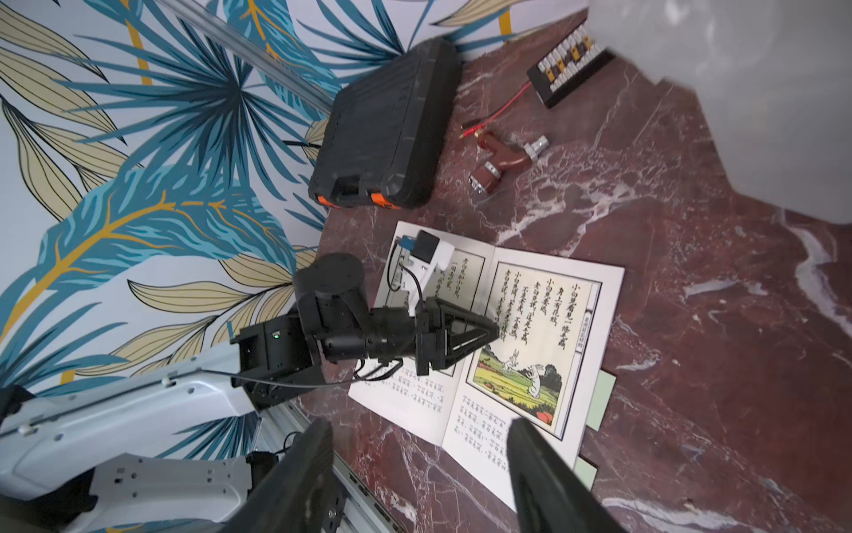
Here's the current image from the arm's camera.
How far should I advance the hand so its fingertips are level with the green sticky note seen at [605, 383]? Report lengths in cm. Tell me briefly.
Roughly 15.4 cm ahead of the tips.
Do I correct left or right to get aligned with the green sticky note seen at [605, 383]? Tell me briefly.
From what I can see, right.
Which side would I find the book on relative to my fingers, left or right? Tell me briefly.
From what I can see, right.
tcp to the book along the approach axis, how far
Report lengths in cm. Tell me briefly.
About 23.6 cm.
